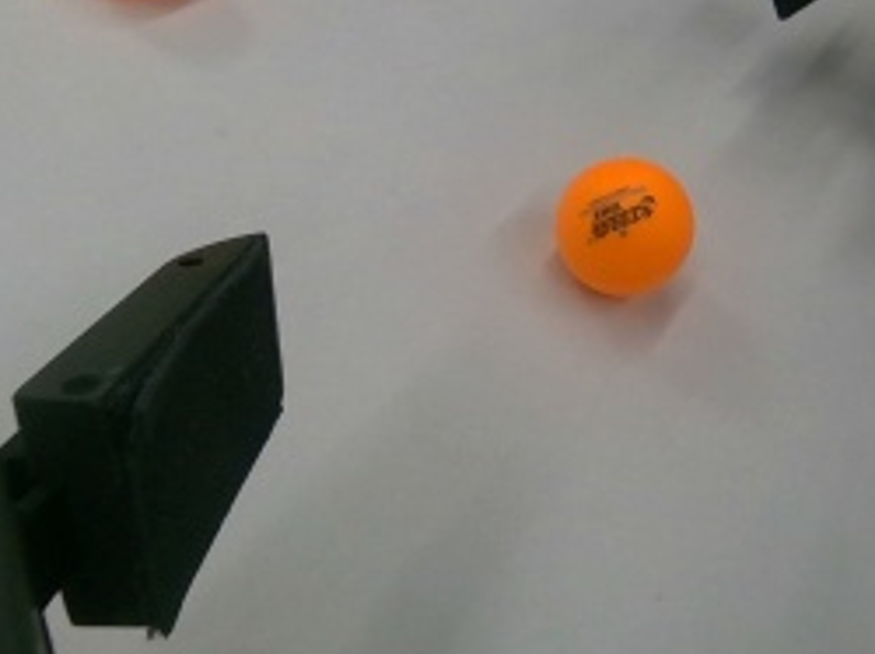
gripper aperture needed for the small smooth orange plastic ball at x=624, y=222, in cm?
~3.8 cm.
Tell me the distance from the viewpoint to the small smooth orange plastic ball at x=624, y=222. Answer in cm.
~20.3 cm.
